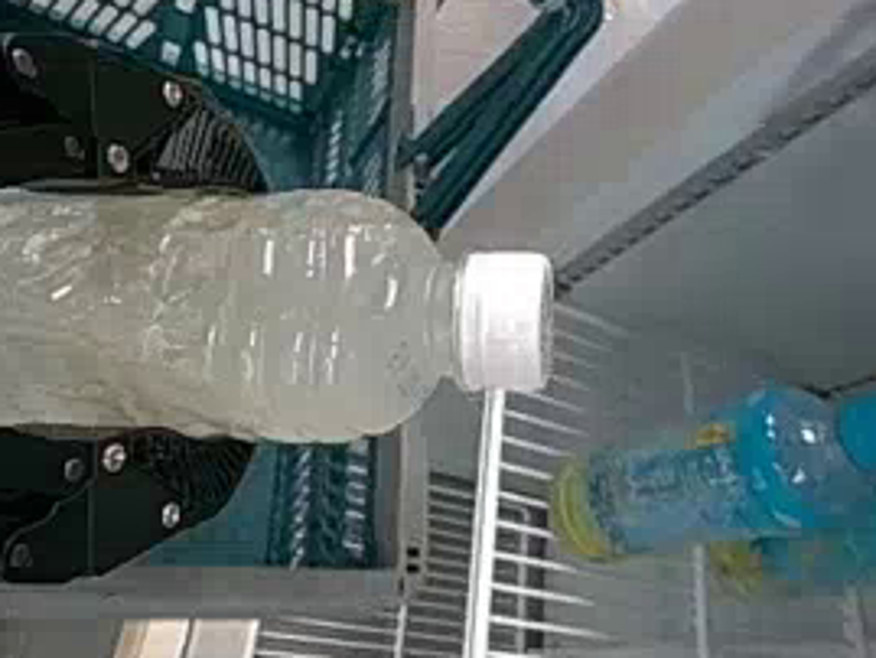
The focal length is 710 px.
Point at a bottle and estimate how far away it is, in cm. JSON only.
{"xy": [320, 314], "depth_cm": 14.1}
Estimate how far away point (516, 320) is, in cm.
14.6
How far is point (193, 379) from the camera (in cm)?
14.3
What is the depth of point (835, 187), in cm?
37.1
